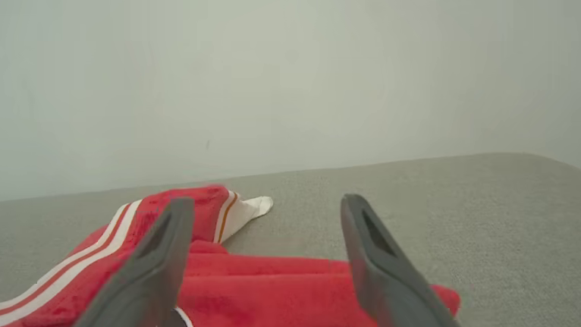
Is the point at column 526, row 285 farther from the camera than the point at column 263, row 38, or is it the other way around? The point at column 263, row 38
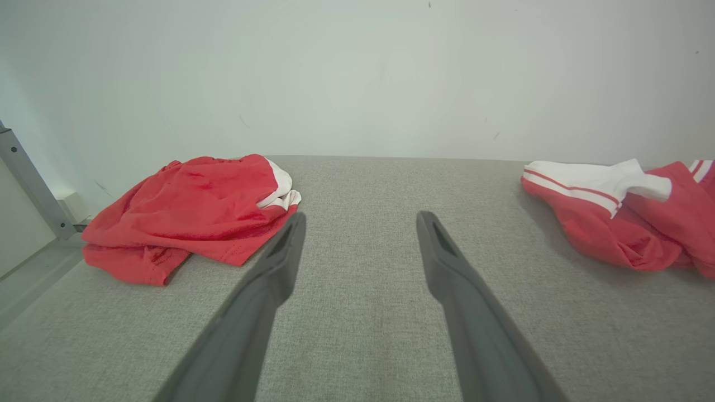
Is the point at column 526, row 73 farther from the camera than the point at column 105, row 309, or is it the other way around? The point at column 526, row 73
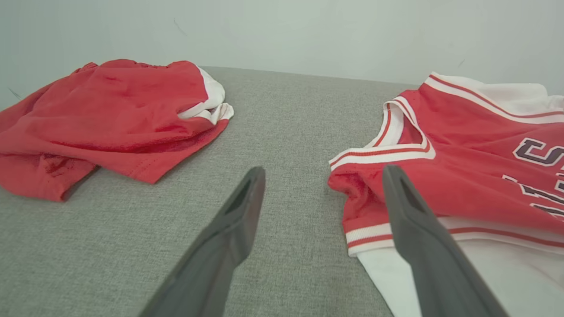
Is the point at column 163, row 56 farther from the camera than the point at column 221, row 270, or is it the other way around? The point at column 163, row 56
